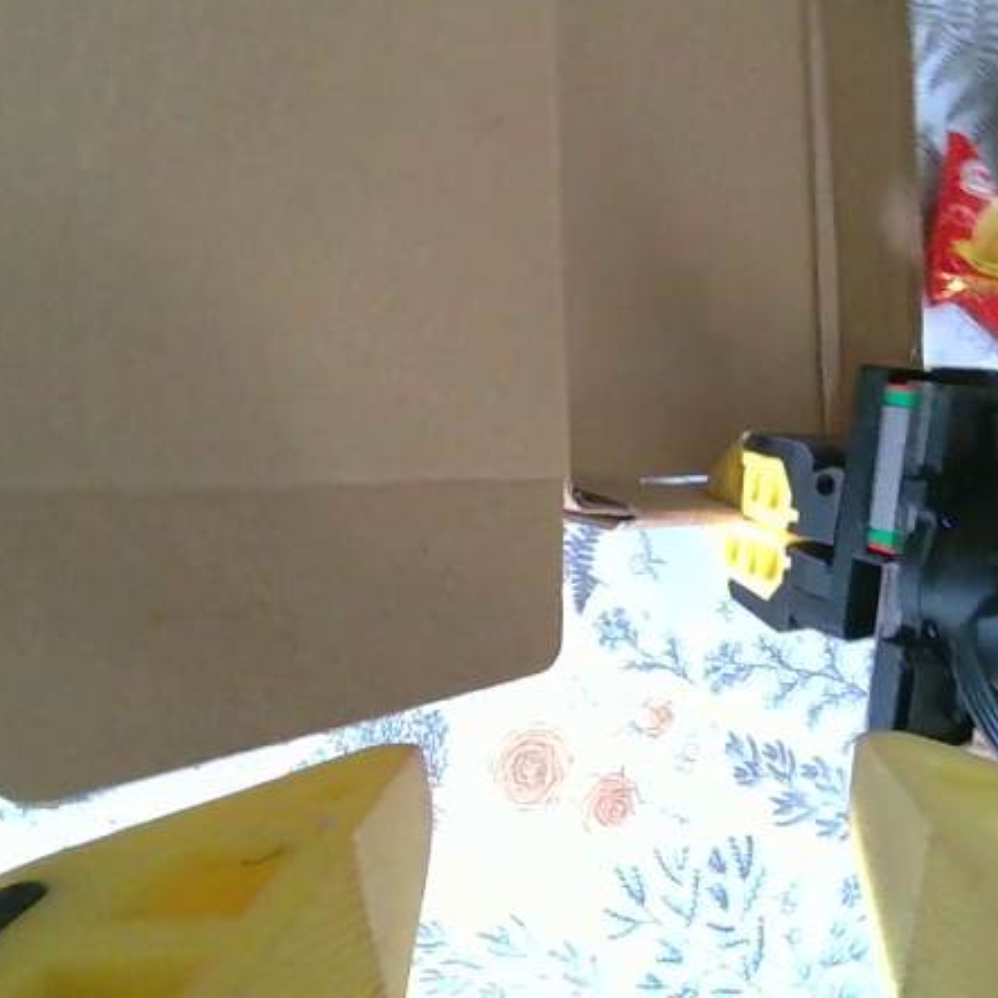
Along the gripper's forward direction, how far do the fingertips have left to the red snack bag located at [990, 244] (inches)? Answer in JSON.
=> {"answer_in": 14.4}
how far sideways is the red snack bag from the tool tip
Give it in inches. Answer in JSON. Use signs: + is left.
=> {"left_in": -7.0}
